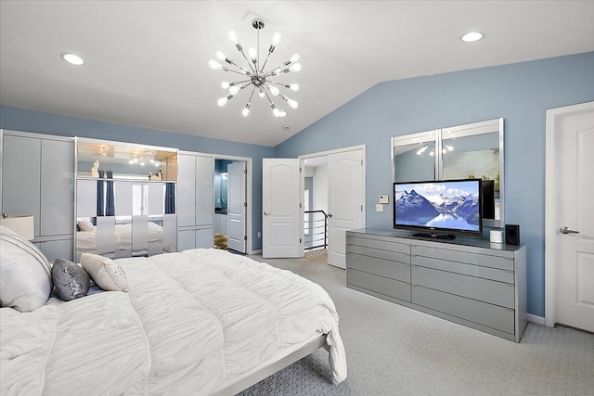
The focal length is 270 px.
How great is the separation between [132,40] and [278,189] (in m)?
3.40

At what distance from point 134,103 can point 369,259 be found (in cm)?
389

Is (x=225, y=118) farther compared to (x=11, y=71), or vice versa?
(x=225, y=118)

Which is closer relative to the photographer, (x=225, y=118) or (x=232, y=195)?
(x=225, y=118)

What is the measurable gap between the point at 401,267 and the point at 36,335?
316 centimetres

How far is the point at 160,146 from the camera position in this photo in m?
4.46

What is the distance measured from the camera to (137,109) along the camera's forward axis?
398cm

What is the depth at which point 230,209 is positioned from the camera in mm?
6320

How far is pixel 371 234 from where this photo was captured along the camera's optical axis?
11.8ft

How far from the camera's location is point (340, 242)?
4.83 metres

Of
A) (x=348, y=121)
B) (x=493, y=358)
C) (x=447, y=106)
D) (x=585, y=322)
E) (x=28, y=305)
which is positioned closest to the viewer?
(x=28, y=305)

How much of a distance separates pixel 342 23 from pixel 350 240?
2606mm

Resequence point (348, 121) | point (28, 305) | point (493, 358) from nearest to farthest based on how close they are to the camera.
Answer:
1. point (28, 305)
2. point (493, 358)
3. point (348, 121)

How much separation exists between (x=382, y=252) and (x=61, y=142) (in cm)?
438

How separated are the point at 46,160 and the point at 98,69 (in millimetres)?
1382

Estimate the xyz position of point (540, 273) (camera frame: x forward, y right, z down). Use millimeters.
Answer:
(2795, 2505, 773)

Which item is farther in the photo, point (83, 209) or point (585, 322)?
point (83, 209)

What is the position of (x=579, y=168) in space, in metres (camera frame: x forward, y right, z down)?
(2.65, 2.75, -0.29)

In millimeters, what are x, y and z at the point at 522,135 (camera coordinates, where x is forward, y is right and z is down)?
(2883, 2397, -659)

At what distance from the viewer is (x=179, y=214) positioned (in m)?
4.54

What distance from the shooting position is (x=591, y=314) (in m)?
2.57

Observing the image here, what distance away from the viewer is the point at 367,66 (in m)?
3.49

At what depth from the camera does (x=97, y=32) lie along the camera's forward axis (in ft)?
8.51
